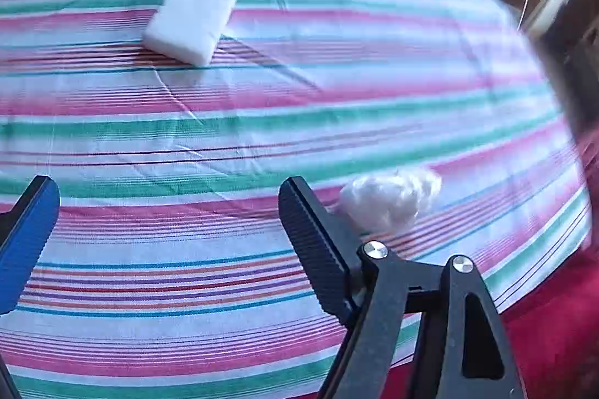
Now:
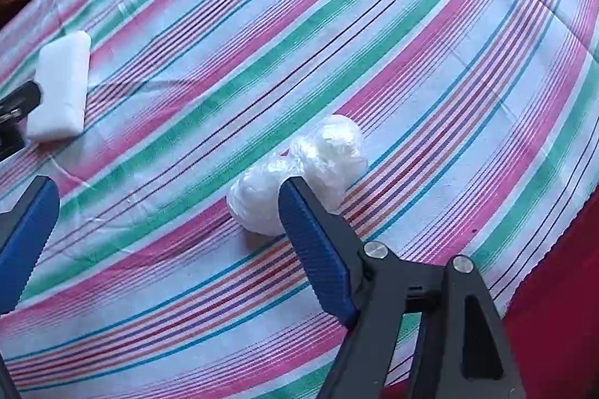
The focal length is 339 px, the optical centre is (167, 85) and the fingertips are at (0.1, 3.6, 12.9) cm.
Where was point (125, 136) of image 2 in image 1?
[249, 96]
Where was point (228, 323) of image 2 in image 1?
[297, 293]
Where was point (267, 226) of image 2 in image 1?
[372, 221]
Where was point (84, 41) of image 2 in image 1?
out of view
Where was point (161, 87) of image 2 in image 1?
[293, 77]
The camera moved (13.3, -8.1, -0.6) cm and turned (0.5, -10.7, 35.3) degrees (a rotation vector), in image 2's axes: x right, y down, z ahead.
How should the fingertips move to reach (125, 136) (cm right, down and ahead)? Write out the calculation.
In image 1: (249, 96)
Lens distortion: small
With the camera's turn undone = (249, 96) rotated by (-0.5, 10.7, -35.3) degrees = (307, 27)
Parallax in x = 307 - 125 = 182 px
Pixels from centre = 307 - 167 = 140 px
Depth = (focal length * move right - pixels from centre * move ahead) / parallax = (339 * 13.3 - 140 * (-0.6)) / 182 = (4508.7 - (-84)) / 182 = 4592.7 / 182 = 25.2 cm
Right of the camera = (x - centre x) * depth / focal length = (125 - 167) * 25.2 / 339 = -3.1 cm
Down from the camera = (y - centre y) * depth / focal length = (136 - 85) * 25.2 / 339 = 3.8 cm
From the fingertips = (right, down, depth) - fingertips = (-3.1, 3.8, 25.2) - (0.1, 3.6, 12.9) = (-3.2, 0.2, 12.3) cm
Between the fingers? no
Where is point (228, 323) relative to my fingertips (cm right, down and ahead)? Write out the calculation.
In image 1: (297, 293)
Lens distortion: too large to triangulate
Depth by eye ≈ 15.2 cm
Right of the camera ≈ 3.4 cm
Down from the camera ≈ 13.2 cm
From the fingertips = (right, down, depth) - fingertips = (3.4, 13.2, 15.2) - (0.1, 3.6, 12.9) = (3.3, 9.6, 2.3) cm
Between the fingers? no
